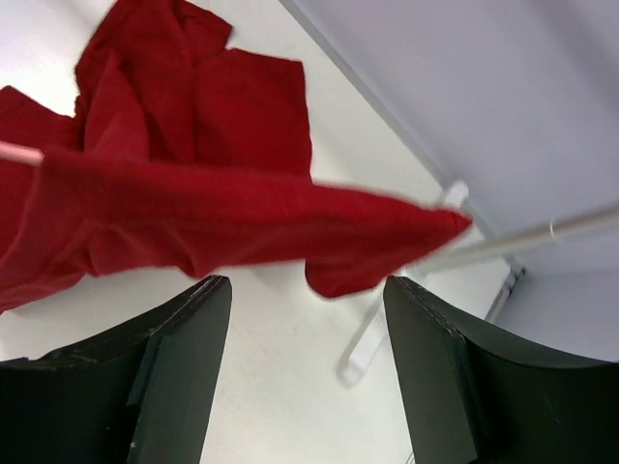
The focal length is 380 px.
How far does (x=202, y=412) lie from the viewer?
11.4 centimetres

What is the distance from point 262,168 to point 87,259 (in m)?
0.352

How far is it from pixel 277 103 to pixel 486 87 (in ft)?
0.947

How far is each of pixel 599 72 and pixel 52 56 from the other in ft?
2.067

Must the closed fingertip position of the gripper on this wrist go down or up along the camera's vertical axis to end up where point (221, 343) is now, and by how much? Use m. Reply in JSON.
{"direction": "down", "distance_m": 0.020}

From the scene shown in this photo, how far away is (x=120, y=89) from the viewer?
44.8cm

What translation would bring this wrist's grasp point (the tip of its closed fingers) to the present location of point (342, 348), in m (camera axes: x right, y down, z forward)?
(0.050, 0.141, 0.372)

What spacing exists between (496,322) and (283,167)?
1.569 feet

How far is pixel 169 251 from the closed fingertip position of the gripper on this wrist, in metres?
0.069

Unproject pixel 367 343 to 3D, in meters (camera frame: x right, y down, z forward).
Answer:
(0.083, 0.153, 0.515)

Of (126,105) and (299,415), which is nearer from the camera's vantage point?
(126,105)

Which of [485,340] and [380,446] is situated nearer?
[485,340]

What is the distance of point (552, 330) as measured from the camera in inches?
23.11

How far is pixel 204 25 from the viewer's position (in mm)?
522

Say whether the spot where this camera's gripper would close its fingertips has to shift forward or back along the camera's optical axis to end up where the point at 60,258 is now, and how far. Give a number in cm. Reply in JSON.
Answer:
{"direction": "forward", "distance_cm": 2.4}

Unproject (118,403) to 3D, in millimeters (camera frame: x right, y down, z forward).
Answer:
(-32, 30, 65)

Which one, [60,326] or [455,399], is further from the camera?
[60,326]

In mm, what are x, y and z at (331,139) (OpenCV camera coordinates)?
(38, -138, 581)

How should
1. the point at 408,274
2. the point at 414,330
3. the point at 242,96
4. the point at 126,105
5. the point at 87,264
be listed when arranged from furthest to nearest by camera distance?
the point at 408,274, the point at 242,96, the point at 126,105, the point at 87,264, the point at 414,330

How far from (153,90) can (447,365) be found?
0.474m

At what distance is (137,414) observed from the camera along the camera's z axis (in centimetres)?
7.2

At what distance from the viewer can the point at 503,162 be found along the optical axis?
1.891 ft

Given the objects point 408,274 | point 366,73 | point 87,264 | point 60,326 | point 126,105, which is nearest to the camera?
point 87,264

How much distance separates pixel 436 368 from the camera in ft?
0.293

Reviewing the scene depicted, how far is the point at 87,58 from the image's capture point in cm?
44.8

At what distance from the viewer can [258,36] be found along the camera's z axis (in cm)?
56.5

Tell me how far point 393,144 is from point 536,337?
1.262ft
